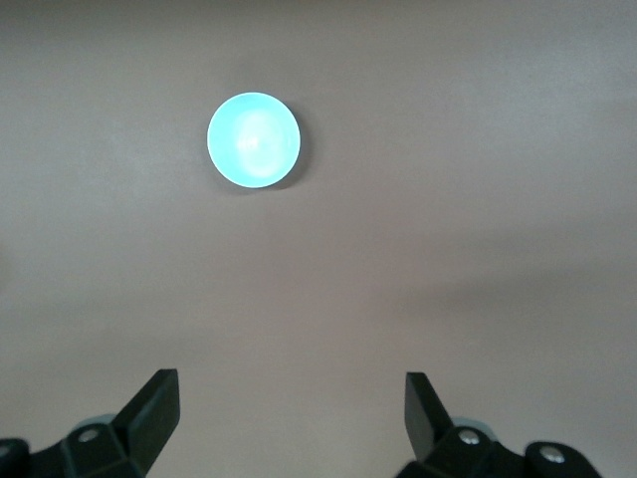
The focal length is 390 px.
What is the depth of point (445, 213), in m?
0.552
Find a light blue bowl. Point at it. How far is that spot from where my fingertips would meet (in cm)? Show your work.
Where the fingertips would meet: at (295, 380), depth: about 16.4 cm
Light blue bowl: at (253, 129), depth: about 52.6 cm
Forward = object depth - fingertip depth = 52.6 - 16.4 = 36.2 cm
Right of the fingertips: about -8.2 cm
Down from the fingertips: about -21.1 cm
Distance = sqrt(forward^2 + right^2 + down^2) = sqrt(36.2^2 + (-8.2)^2 + (-21.1)^2) = 42.7 cm
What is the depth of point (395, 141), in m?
0.538
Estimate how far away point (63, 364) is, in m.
0.599
